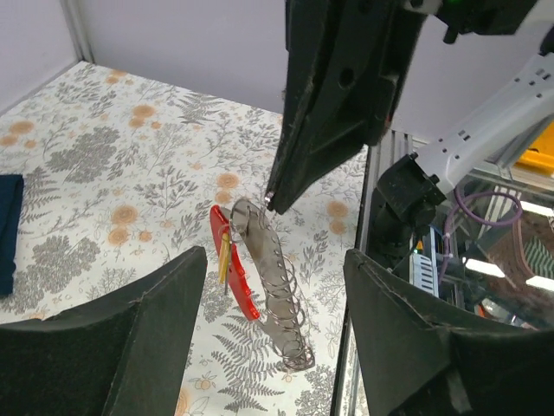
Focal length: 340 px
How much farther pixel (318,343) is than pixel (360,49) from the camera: two hundred eighty-five millimetres.
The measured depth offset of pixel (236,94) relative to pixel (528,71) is four hundred fourteen millimetres.
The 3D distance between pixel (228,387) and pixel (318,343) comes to one hundred twenty-seven millimetres.
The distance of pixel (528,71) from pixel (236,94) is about five hundred ninety-one millimetres.
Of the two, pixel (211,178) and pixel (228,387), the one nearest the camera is pixel (228,387).
